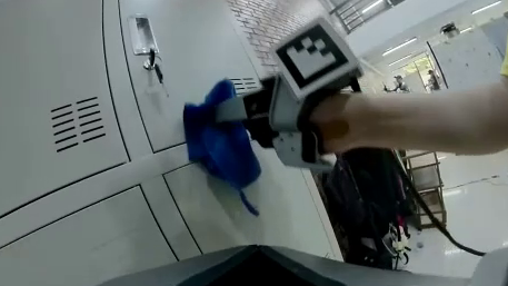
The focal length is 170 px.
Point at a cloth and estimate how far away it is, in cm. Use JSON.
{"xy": [221, 143], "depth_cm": 22.9}
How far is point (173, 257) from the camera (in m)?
0.183
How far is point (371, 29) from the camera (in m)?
3.117
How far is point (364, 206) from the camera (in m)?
0.781
